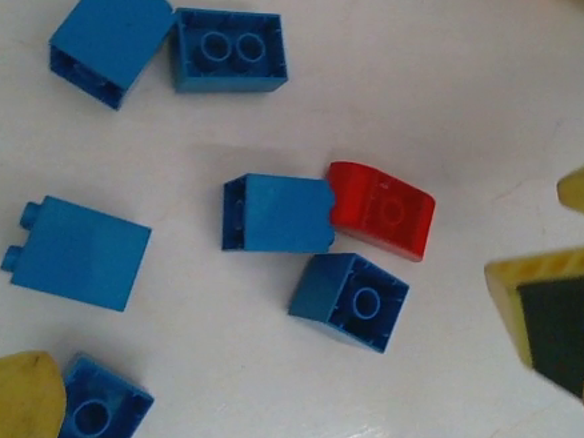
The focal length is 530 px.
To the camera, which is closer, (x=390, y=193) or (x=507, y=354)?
(x=390, y=193)

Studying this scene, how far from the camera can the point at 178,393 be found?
0.746 ft

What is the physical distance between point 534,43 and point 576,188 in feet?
0.451

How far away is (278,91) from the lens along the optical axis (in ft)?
0.842

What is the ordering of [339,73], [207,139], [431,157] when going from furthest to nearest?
[431,157] → [339,73] → [207,139]

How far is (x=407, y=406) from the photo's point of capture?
274 millimetres

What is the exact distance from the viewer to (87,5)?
19.2cm

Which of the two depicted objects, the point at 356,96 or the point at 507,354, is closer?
the point at 356,96

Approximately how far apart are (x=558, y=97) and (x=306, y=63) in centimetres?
19.1

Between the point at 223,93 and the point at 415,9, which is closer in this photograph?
the point at 223,93

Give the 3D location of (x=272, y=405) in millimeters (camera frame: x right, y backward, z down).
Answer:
(-8, -244, 84)

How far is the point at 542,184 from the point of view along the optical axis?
1.079ft

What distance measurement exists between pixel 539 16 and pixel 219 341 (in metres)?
0.298

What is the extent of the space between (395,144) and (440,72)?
5.8 centimetres

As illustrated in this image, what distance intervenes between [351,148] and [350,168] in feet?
0.086

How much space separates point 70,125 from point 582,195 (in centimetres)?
23.7

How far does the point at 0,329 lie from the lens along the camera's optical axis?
20.2 cm

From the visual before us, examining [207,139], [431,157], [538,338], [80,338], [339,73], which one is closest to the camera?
[538,338]

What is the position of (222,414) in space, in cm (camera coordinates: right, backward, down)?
(-3.0, -23.4, 8.5)

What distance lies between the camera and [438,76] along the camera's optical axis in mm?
300

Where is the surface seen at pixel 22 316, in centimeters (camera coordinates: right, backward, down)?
(-10.2, -20.5, 3.7)

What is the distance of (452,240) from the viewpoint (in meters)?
0.295

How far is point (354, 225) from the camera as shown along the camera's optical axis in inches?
9.61
